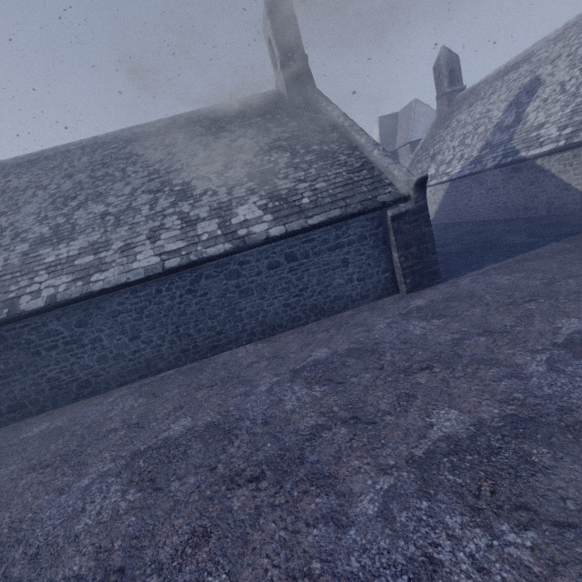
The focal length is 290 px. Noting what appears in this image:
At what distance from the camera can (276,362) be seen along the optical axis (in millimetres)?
7121

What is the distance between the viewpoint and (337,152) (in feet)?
33.6

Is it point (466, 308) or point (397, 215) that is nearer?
point (466, 308)

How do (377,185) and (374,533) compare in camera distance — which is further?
(377,185)

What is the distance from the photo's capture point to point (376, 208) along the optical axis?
859 cm

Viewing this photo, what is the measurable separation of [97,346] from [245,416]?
5.52 metres

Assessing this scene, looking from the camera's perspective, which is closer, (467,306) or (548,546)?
(548,546)

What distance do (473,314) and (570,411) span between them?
3.28m

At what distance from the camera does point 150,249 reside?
8484 millimetres

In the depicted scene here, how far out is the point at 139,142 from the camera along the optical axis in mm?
12266

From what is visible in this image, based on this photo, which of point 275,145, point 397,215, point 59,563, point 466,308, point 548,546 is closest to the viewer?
point 548,546

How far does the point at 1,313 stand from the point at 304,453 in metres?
8.79

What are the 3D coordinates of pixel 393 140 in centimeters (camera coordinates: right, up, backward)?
(1205, 1773, -3428)

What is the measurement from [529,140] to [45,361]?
2140cm

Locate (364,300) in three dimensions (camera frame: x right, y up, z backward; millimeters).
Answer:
(2319, -302, -9219)

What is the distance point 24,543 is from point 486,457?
20.1 ft

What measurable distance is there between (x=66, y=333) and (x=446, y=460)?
931 centimetres

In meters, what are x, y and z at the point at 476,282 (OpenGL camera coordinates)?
(5.31, 0.25, -8.34)

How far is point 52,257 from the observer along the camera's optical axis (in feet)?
28.6

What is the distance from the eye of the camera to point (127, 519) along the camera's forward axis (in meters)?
3.88

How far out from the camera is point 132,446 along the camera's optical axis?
5.46 m

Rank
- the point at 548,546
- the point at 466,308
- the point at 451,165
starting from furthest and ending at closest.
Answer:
the point at 451,165, the point at 466,308, the point at 548,546

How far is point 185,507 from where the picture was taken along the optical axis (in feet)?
12.5
